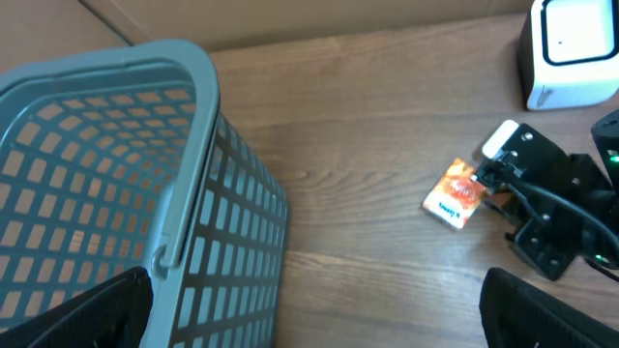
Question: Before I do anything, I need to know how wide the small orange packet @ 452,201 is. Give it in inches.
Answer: Probably around 2.1 inches.

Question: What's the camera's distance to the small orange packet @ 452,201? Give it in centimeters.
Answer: 38.5 centimeters.

